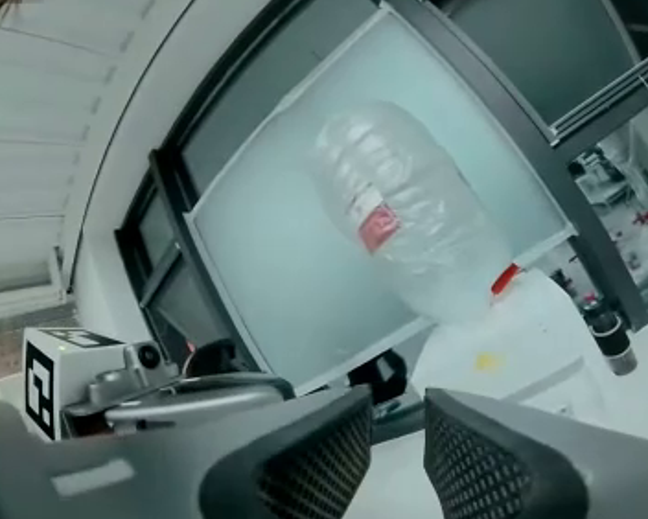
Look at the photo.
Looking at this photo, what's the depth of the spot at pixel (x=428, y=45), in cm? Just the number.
85.2
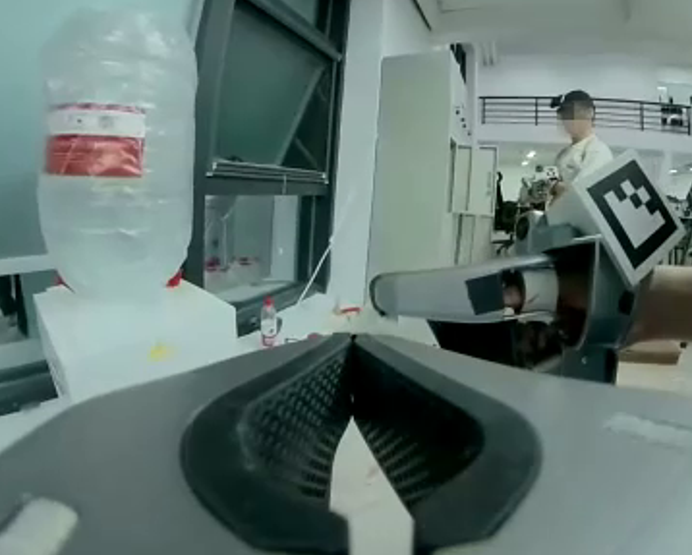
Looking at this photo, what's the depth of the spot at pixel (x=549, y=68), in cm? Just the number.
377.4
